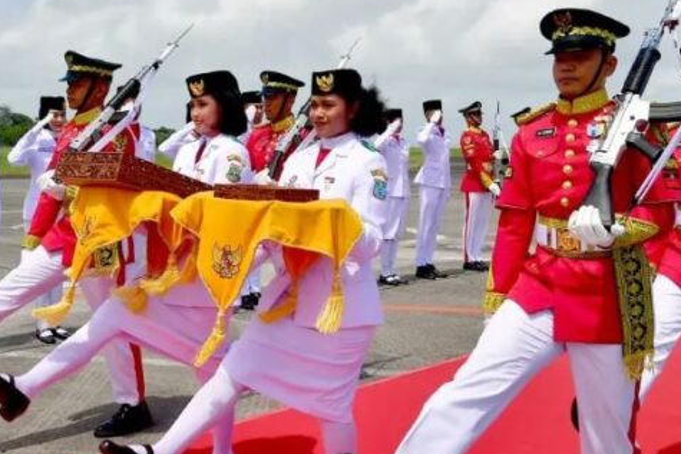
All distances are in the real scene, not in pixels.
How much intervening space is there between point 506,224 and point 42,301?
20.3 ft

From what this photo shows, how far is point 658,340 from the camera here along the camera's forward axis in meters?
4.51

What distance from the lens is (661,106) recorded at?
11.8 feet

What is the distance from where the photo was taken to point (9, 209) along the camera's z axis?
23603 millimetres

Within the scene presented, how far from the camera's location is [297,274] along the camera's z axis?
157 inches

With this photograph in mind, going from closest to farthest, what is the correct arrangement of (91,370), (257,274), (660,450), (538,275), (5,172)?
1. (538,275)
2. (660,450)
3. (91,370)
4. (257,274)
5. (5,172)

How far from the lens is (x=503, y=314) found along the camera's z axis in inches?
138

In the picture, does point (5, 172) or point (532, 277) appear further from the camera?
point (5, 172)

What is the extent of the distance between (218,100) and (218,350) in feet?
4.19

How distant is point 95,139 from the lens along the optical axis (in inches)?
221

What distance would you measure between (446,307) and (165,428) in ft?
16.1

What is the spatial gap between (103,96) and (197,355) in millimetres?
1987

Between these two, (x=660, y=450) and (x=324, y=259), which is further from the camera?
(x=660, y=450)

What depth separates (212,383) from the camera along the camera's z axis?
4.00 m

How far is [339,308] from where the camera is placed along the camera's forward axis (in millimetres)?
3859

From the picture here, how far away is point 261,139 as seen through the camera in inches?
365

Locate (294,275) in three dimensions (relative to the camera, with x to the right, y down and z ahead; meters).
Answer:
(-0.18, 0.19, 3.98)

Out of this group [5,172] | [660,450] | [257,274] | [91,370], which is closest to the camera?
[660,450]

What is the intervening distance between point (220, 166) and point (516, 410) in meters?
2.21

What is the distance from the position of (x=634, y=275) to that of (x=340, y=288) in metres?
1.07

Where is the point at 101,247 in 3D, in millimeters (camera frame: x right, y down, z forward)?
(-1146, 96, 4936)

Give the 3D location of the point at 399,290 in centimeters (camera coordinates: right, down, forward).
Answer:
(65, 70, 1144)

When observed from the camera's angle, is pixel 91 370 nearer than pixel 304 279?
No
